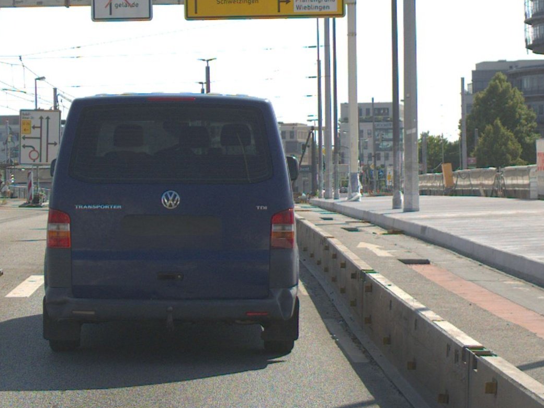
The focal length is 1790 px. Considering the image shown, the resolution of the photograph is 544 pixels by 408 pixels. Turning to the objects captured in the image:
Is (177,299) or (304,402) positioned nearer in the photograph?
(304,402)

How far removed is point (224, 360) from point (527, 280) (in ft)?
32.9

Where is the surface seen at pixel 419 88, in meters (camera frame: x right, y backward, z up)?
(3.60, -43.87, 2.81)

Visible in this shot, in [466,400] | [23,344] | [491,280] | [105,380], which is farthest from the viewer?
[491,280]

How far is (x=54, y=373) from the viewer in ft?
40.1

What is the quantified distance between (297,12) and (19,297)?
47.2m

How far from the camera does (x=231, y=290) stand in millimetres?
12333

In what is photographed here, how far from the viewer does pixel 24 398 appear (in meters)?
11.1

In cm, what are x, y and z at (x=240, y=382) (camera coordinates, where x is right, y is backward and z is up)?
(-21, -1185, -117)

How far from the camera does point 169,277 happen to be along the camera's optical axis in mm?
12287

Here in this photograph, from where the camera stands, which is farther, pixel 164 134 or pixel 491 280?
pixel 491 280

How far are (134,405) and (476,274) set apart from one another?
13.0 m

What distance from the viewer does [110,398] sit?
36.1 ft

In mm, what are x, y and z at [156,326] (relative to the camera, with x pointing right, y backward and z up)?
(-790, -12290, -834)

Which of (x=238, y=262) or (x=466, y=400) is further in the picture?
(x=238, y=262)

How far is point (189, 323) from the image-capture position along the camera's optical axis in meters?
12.3

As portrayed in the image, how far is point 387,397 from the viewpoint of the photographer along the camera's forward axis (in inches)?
445

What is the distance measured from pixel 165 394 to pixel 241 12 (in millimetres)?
54023

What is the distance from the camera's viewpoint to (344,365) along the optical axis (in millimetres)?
12802

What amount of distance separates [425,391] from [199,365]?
199 cm

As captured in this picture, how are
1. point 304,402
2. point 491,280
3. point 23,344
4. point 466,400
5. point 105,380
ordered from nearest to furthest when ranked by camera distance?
point 466,400
point 304,402
point 105,380
point 23,344
point 491,280

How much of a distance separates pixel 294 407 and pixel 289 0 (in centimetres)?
5471

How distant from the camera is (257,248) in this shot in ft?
40.6
